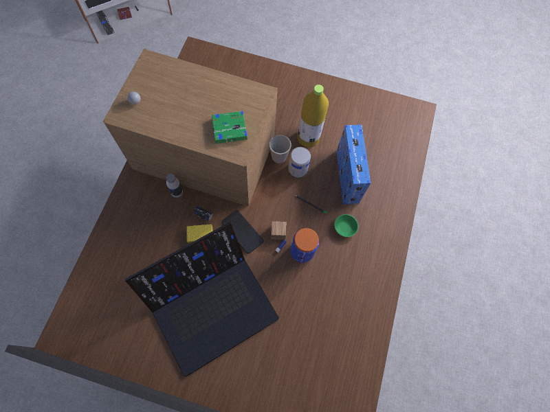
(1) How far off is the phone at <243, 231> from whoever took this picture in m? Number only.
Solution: 1.52
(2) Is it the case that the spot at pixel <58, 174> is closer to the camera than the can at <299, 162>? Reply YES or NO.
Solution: NO.
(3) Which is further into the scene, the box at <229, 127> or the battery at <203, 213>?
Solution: battery
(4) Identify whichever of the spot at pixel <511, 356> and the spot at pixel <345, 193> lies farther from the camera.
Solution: spot at pixel <511, 356>
